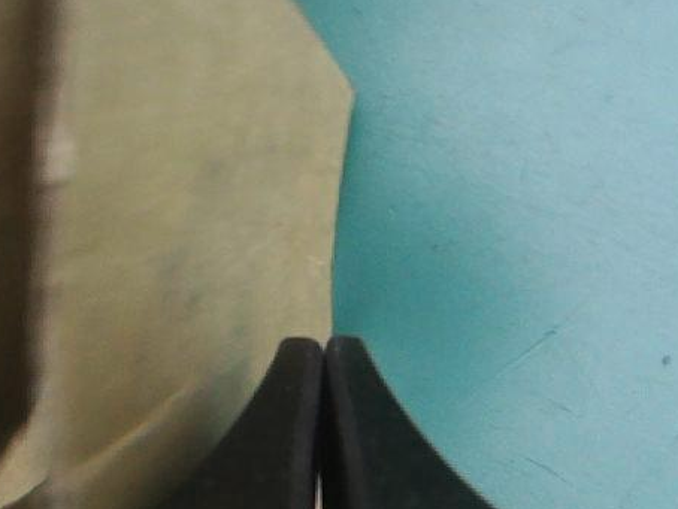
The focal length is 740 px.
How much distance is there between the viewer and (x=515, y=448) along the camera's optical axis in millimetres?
262

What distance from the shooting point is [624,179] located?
24.9cm

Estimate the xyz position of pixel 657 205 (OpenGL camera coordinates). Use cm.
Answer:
(10.5, 1.7, -24.9)

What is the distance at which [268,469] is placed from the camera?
8.2 cm

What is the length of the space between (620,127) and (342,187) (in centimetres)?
9.5

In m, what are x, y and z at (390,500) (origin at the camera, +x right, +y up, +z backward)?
(0.005, -0.025, -0.077)

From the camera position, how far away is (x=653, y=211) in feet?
0.817

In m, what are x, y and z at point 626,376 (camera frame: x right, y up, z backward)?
(0.096, -0.040, -0.255)

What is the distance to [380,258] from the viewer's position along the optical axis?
0.860 ft

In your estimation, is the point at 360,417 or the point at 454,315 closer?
the point at 360,417

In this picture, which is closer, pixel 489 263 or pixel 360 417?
pixel 360 417

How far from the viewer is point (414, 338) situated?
0.263 m

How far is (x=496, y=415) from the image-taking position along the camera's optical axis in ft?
0.861

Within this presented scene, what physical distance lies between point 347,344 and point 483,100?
0.159 meters

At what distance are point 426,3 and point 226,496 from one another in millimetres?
213

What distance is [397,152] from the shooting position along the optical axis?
0.846 feet

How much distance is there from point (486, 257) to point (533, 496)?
0.271 ft

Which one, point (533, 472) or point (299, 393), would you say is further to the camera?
point (533, 472)

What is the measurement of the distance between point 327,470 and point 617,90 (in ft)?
0.626

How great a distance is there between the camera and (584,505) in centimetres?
26.1
